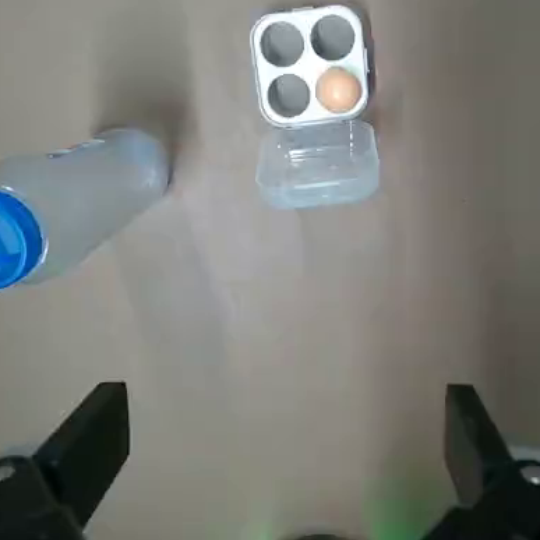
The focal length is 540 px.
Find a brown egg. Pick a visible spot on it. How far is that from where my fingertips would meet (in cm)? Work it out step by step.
Where the fingertips would meet: at (290, 392), depth ≈ 15.6 cm
Brown egg: at (339, 90), depth ≈ 47.9 cm
Forward = object depth − fingertip depth = 47.9 − 15.6 = 32.3 cm
Right of the fingertips ≈ 2.6 cm
Down from the fingertips ≈ -16.3 cm
Distance = √(forward² + right² + down²) = √(32.3² + 2.6² + (-16.3)²) = 36.3 cm
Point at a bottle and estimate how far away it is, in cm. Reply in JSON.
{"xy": [30, 215], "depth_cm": 33.0}
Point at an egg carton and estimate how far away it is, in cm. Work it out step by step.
Pixel: (296, 42)
Opposite edges: (303, 9), (319, 122)
Size in pixels = √((319 − 303)² + (122 − 9)²) = 114 px
Physical size ≈ 10.2 cm
Distance from the camera = focal length × physical size ÷ size in pixels = 540 × 10.2 ÷ 114 = 48.3 cm
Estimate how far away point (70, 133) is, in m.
0.55
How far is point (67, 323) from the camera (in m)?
0.61
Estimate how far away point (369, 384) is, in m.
0.61
